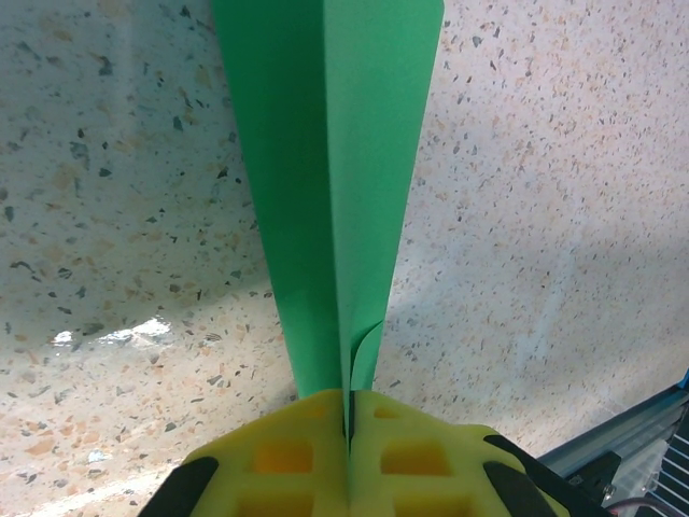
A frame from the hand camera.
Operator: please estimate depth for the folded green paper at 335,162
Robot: About 0.110 m
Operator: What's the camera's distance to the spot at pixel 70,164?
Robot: About 0.086 m
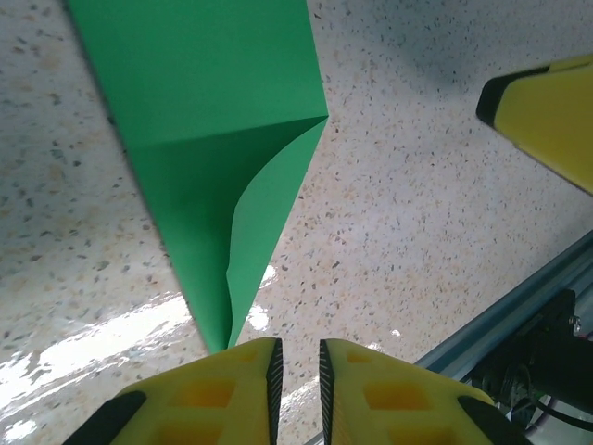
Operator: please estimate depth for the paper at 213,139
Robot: About 0.150 m
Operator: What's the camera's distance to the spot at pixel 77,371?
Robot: About 0.133 m
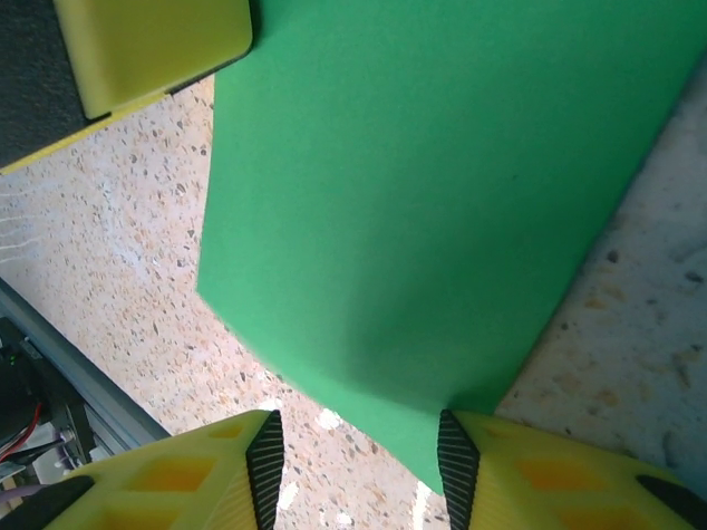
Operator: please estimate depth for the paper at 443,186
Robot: About 0.077 m
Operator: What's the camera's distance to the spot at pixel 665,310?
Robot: About 0.061 m
